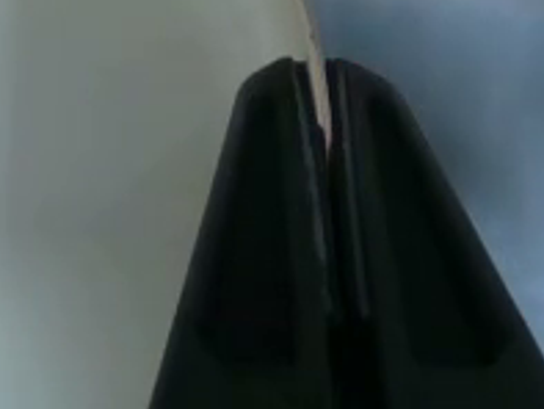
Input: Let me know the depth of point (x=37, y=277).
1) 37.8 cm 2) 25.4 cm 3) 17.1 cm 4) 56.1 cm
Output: 3) 17.1 cm
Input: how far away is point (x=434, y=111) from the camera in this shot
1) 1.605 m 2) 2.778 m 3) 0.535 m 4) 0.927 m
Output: 4) 0.927 m
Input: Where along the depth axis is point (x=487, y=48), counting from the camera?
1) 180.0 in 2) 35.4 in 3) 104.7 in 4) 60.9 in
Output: 2) 35.4 in
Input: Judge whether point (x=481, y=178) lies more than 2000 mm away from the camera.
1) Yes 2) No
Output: 2) No
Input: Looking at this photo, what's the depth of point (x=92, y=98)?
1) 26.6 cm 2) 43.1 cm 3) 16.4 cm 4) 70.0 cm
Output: 3) 16.4 cm
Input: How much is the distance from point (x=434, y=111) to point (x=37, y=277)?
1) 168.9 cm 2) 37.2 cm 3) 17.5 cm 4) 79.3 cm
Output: 4) 79.3 cm
